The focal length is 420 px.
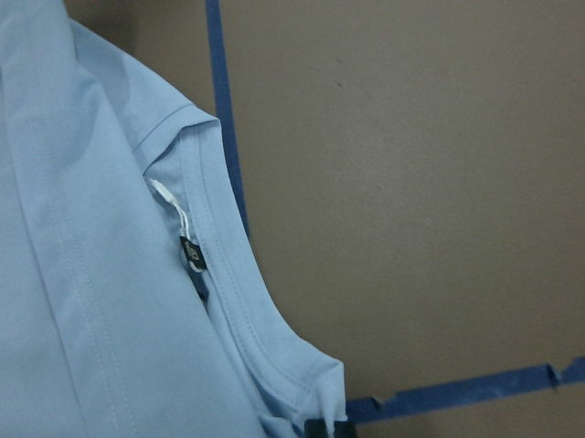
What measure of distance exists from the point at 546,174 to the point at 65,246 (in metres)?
0.248

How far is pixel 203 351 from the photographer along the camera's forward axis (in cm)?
17.7

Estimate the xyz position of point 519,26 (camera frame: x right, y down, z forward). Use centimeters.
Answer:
(15.2, -12.9, 28.4)

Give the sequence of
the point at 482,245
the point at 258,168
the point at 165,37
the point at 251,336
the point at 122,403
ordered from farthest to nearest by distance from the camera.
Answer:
the point at 165,37, the point at 258,168, the point at 482,245, the point at 251,336, the point at 122,403

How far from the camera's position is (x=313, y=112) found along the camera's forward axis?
259 millimetres

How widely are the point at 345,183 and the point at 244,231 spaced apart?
63mm

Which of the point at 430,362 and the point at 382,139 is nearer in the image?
the point at 430,362

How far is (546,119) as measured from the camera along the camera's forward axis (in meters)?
0.248

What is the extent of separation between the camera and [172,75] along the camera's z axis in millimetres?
278

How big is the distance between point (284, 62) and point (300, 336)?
178 millimetres

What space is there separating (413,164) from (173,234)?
0.137m

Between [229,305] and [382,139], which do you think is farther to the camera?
[382,139]

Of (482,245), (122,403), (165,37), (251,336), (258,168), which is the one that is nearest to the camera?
(122,403)

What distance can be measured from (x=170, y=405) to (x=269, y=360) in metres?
0.042

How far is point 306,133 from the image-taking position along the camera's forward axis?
0.252 meters

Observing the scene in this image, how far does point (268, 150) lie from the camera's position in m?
0.248

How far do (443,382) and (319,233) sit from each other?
0.091m

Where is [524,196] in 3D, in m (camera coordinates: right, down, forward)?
(0.123, -0.011, 0.226)

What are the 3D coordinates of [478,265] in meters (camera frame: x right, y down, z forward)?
(0.091, 0.024, 0.209)

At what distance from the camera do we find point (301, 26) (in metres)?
0.294

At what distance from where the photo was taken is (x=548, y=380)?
18.4 cm

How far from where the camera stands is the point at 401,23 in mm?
291
